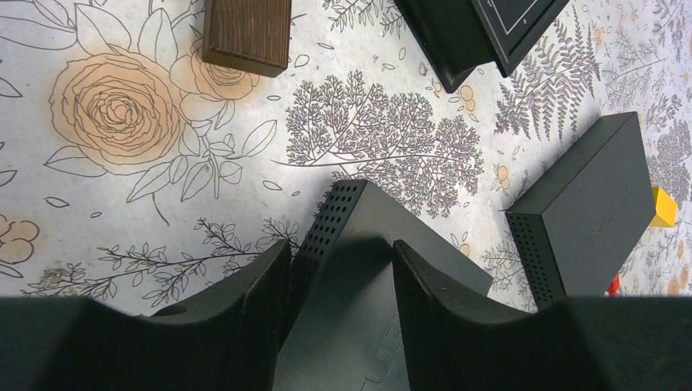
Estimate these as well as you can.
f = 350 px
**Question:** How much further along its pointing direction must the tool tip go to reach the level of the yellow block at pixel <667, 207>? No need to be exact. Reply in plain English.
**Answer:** Moving straight along its axis, the tool tip reaches the level of the yellow block at pixel <667, 207> after 12 centimetres.

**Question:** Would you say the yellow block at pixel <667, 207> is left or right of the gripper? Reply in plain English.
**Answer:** With respect to the fingers, the yellow block at pixel <667, 207> is located on the right.

